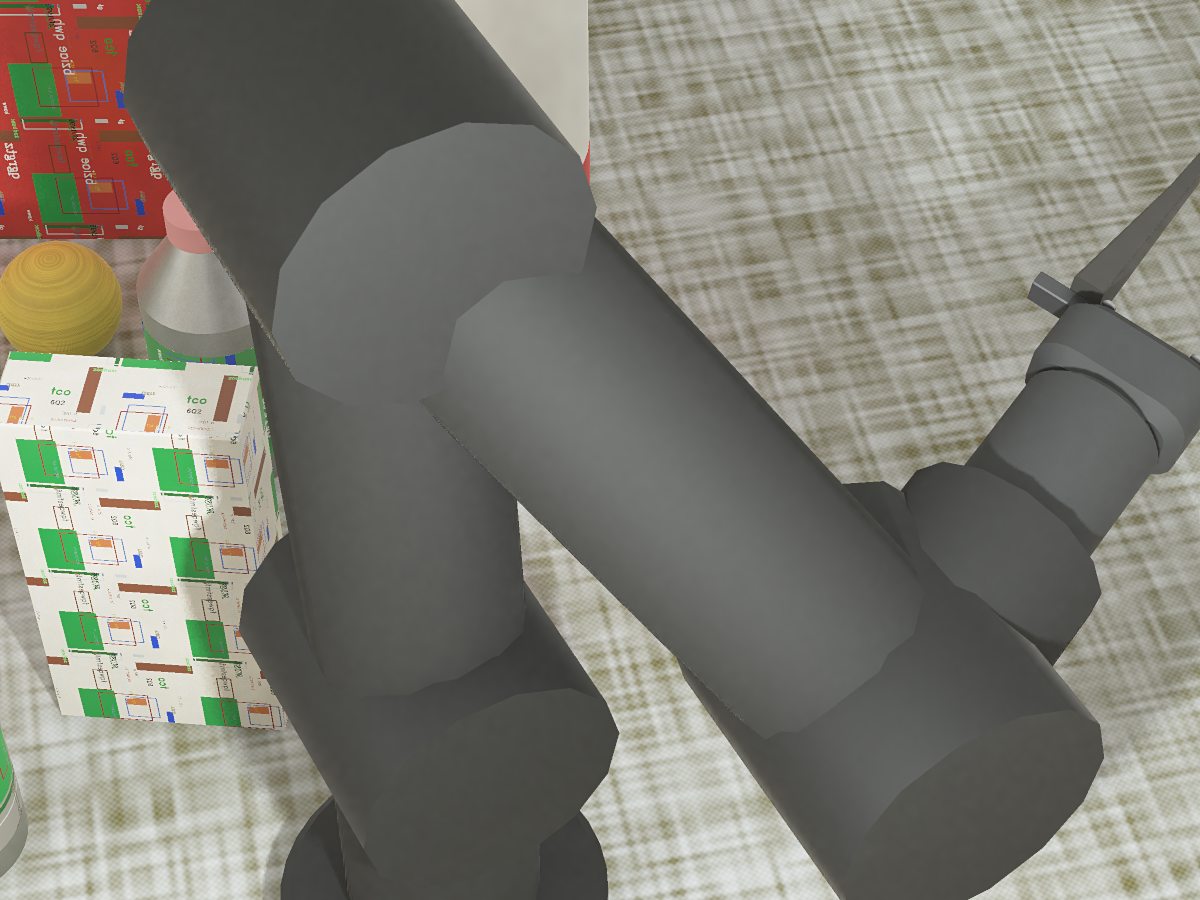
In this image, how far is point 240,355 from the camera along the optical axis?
1.122m

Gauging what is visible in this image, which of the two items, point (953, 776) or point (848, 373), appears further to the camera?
point (848, 373)

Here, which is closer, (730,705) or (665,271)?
(730,705)

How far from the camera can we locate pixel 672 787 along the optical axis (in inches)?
42.34

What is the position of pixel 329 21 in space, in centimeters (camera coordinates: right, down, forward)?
(-7.0, -11.1, 69.4)

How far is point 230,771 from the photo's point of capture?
1.082 meters

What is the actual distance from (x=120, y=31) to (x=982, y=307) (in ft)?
1.362

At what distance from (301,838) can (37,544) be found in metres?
0.150

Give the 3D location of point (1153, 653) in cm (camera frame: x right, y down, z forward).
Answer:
(23.1, 8.5, 111.9)

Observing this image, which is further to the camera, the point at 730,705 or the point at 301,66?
the point at 730,705

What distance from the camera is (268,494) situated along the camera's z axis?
1.025 m

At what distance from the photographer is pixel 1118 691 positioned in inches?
43.55

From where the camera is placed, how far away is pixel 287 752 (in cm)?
108.8

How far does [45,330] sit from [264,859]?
28.1 centimetres

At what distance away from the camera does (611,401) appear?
736 mm

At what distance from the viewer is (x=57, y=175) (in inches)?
49.50

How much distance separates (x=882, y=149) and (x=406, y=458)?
610mm
